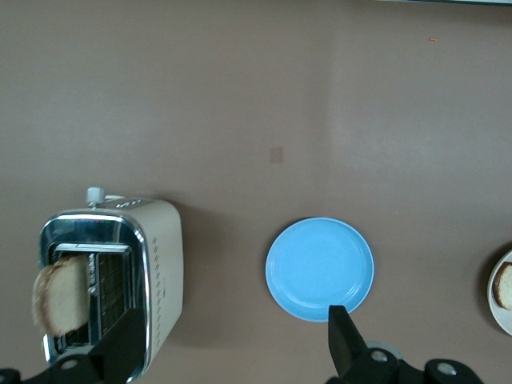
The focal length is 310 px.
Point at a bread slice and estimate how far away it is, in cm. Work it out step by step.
Pixel: (59, 294)
Edges: (60, 258), (60, 335)
Size in the image = 335 - 258 = 77 px
True size ≈ 10.0 cm
Distance from the camera = focal length * true size / size in the image = 310 * 10.0 / 77 = 40.3 cm
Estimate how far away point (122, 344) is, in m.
0.124
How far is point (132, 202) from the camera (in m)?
0.511
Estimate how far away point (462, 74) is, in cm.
54.4
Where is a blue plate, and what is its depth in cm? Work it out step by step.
Pixel: (318, 268)
Edges: (269, 288), (368, 249)
Size in the image = sqrt((368 - 269)^2 + (288 - 249)^2) = 106 px
True size ≈ 19.7 cm
Distance from the camera = focal length * true size / size in the image = 310 * 19.7 / 106 = 57.6 cm
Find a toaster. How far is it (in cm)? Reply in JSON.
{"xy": [129, 236], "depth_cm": 40.9}
